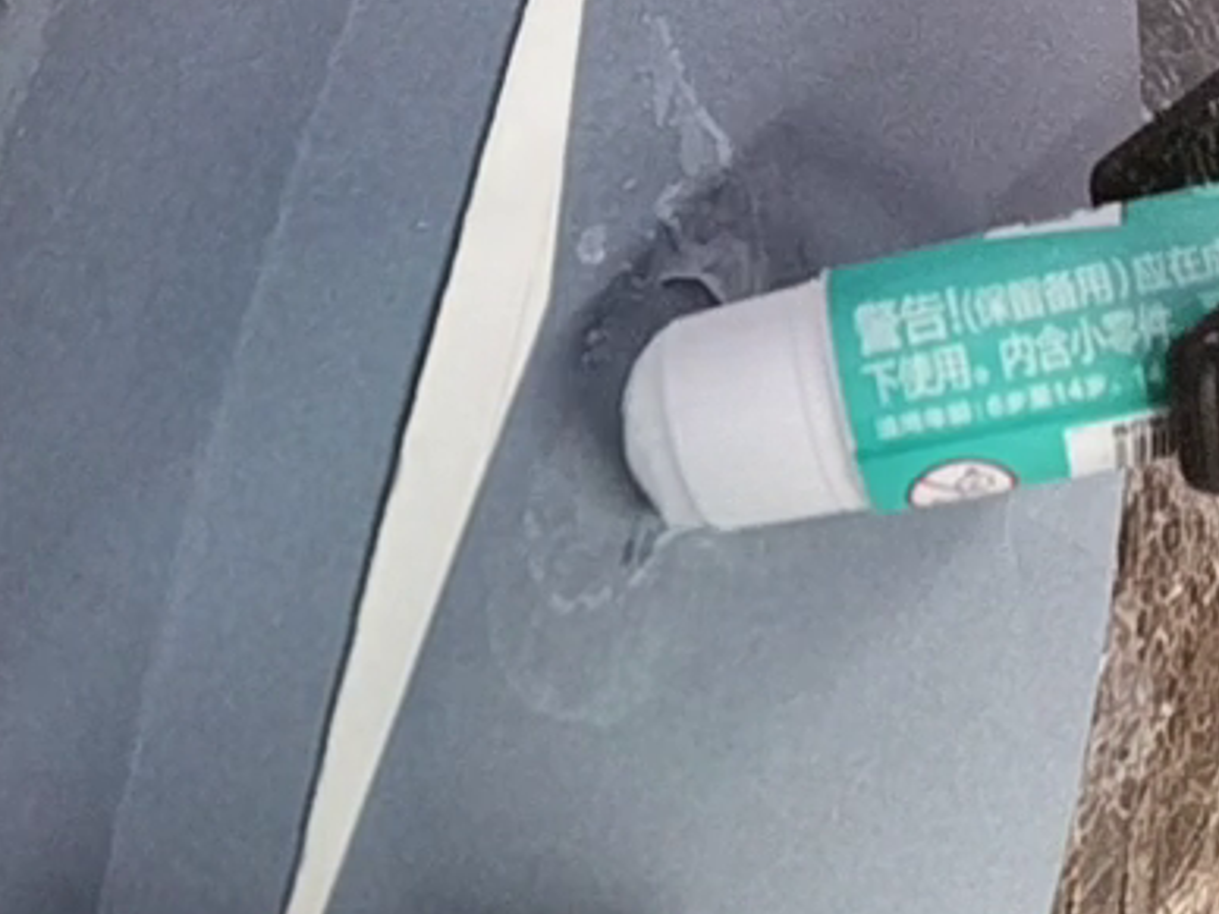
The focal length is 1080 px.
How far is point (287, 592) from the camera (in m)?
0.10
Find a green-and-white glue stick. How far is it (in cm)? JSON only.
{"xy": [988, 362], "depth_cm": 8.1}
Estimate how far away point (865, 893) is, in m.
0.11
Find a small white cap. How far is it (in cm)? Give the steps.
Position in the image: (736, 438)
Edge pixels: (712, 309), (756, 527)
Apparent size = √((756 − 712)² + (527 − 309)²) = 222 px
Actual size ≈ 2.1 cm
Depth = focal length × actual size / apparent size = 1080 × 2.1 / 222 = 10.2 cm
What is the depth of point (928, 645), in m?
0.12
